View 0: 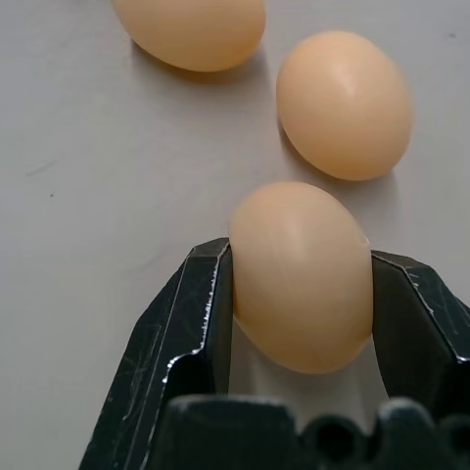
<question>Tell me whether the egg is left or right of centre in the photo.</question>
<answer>Right.</answer>
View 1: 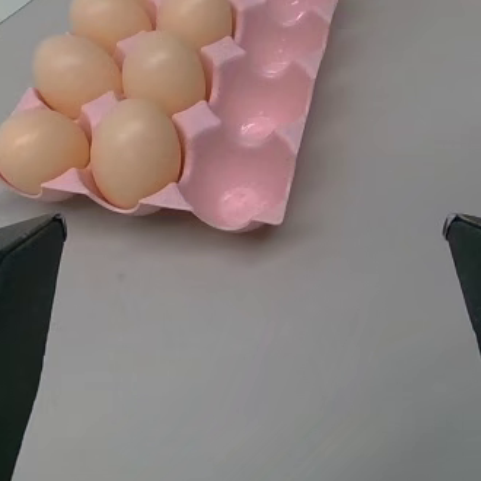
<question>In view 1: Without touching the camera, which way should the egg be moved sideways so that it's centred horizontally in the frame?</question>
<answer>Right.</answer>
